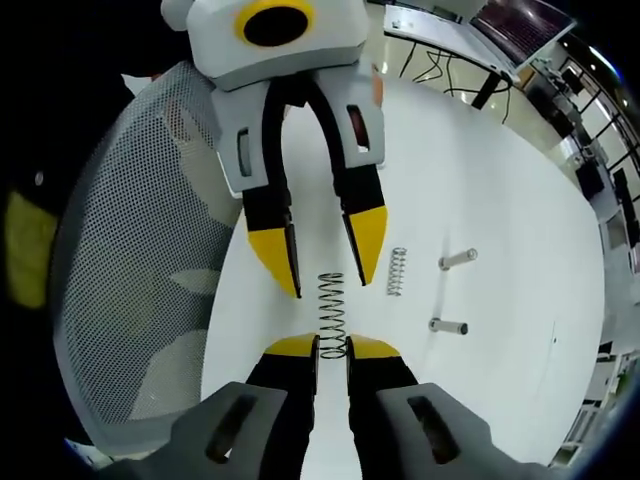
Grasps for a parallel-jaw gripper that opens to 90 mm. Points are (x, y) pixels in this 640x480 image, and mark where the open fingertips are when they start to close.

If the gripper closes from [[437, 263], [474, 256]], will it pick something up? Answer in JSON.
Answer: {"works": true}

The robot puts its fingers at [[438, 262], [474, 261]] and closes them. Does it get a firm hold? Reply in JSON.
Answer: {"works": true}

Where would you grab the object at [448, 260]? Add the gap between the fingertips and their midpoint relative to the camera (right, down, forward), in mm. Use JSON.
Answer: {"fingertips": [[456, 284], [457, 236]], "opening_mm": 54, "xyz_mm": [141, 17, 200]}

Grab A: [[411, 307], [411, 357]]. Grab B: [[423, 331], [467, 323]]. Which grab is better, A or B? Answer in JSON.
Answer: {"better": "B", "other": "misses"}

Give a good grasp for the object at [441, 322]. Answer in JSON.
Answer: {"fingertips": [[445, 303], [447, 349]]}

